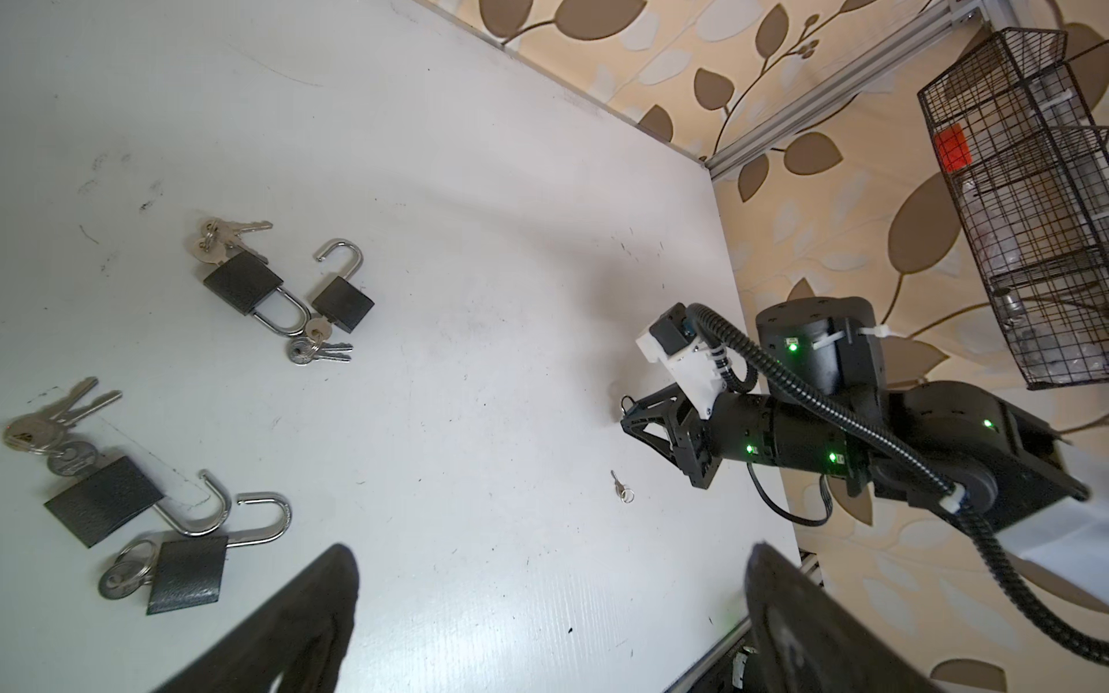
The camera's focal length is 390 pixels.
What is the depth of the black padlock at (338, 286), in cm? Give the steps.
True size: about 5.6 cm
Edge pixels: (318, 312), (363, 258)
Size in the image = sqrt((363 - 318)^2 + (312 - 258)^2) = 70 px
Distance from the camera = focal length * true size / size in the image = 390 * 5.6 / 70 = 31.2 cm
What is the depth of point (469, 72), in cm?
43.9
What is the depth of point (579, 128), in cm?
54.6
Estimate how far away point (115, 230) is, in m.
0.230
